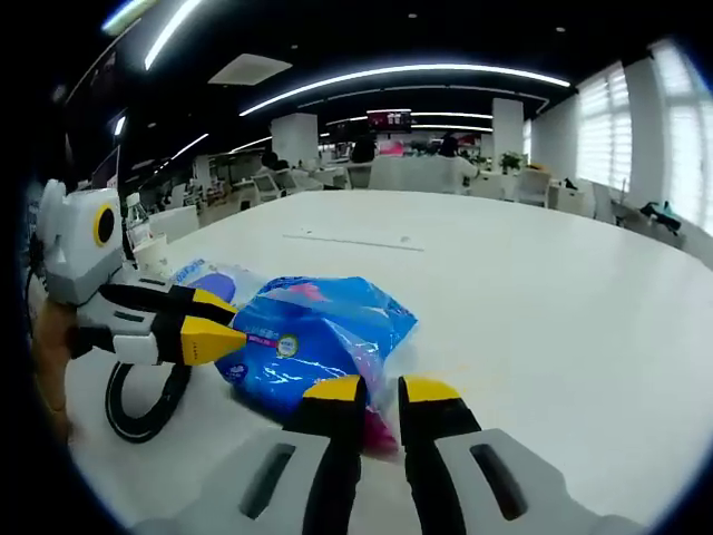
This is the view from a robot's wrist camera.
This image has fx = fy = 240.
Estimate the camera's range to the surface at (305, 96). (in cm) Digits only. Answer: 403.2
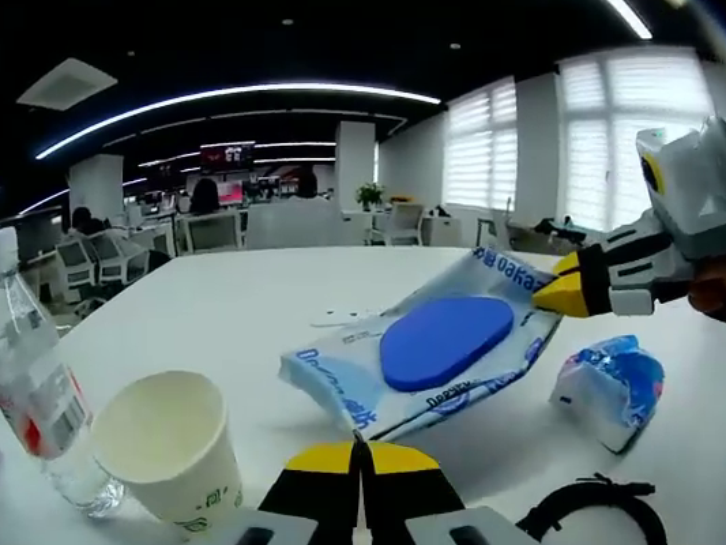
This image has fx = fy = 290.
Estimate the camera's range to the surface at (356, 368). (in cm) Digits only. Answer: 17.2
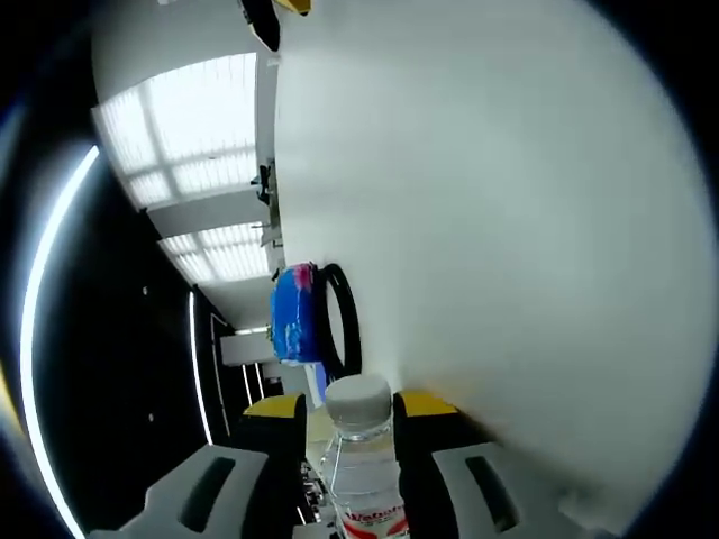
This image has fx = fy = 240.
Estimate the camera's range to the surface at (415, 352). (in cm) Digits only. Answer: 11.2
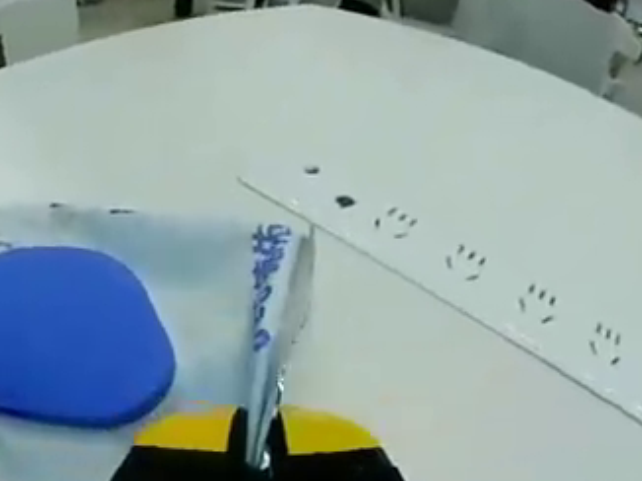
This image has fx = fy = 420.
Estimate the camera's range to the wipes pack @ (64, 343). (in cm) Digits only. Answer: 11.9
